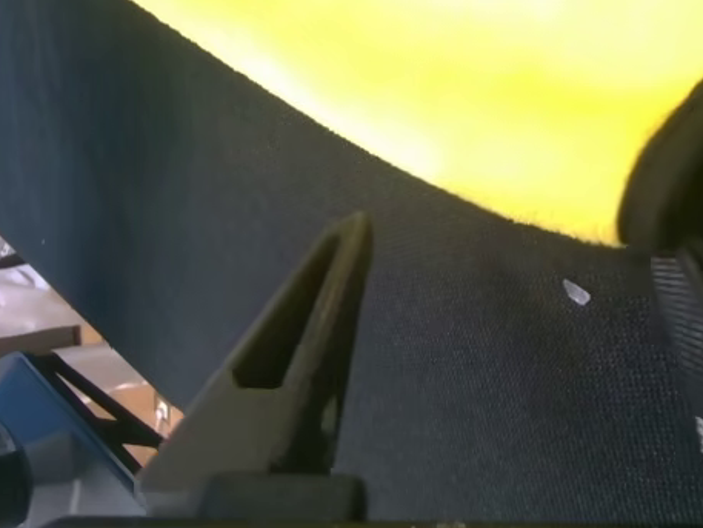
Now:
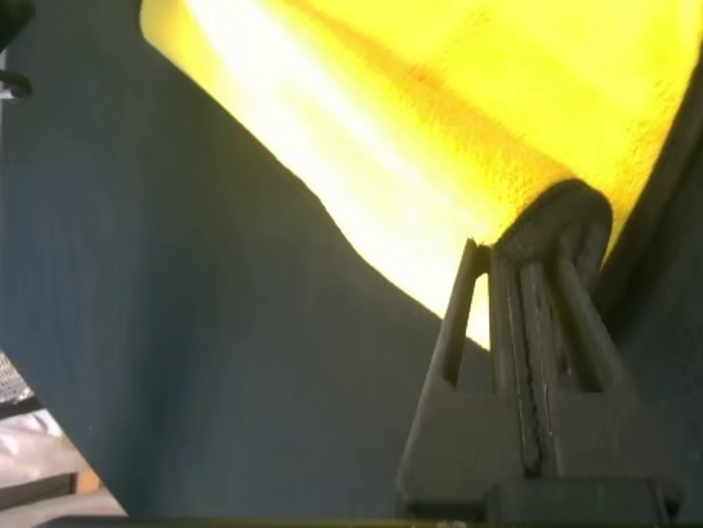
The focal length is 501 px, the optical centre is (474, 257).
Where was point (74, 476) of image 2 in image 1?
[76, 329]
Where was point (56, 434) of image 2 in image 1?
[44, 288]
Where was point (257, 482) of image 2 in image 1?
[250, 283]
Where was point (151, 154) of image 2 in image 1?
out of view
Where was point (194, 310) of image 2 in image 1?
[139, 56]
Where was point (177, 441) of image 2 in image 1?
[144, 243]
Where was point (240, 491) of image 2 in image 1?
[230, 298]
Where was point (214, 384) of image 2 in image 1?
[179, 159]
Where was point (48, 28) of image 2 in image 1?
out of view
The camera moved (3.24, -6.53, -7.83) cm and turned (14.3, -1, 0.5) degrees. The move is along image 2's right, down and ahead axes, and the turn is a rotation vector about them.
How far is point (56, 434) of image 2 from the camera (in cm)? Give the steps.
Same point in image 1: (44, 288)
Lens distortion: too large to triangulate
Depth ≈ 128.4 cm
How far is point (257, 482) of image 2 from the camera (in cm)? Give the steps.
Same point in image 1: (250, 283)
Lens distortion: small
Without the rotation = (250, 283) rotated by (-14.3, 1, -0.5) degrees = (251, 414)
Parallax in y = 414 − 482 = -68 px
Pixels from centre = 414 − 257 = 157 px
Depth = (focal length × move down − pixels from centre × move ahead) ÷ parallax = (501 × (-6.53) − 157 × (-7.83)) ÷ (-68) = (-3271.53 − (-1229.31)) ÷ (-68) = -2042.22 ÷ (-68) = 30.0 cm
